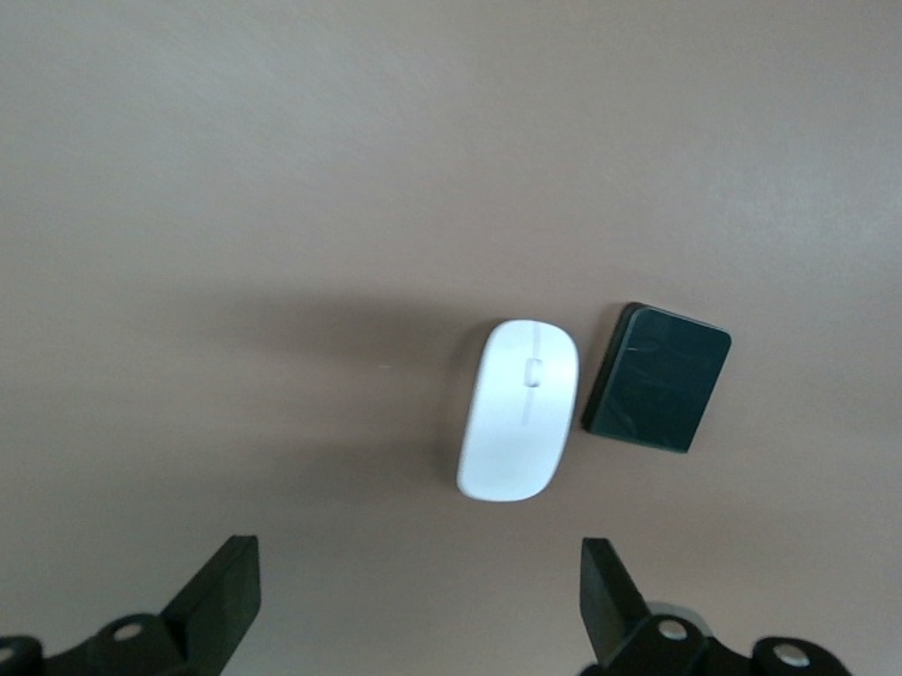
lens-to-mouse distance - 31.2 centimetres
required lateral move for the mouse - right
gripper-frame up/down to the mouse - up by 1.2 centimetres
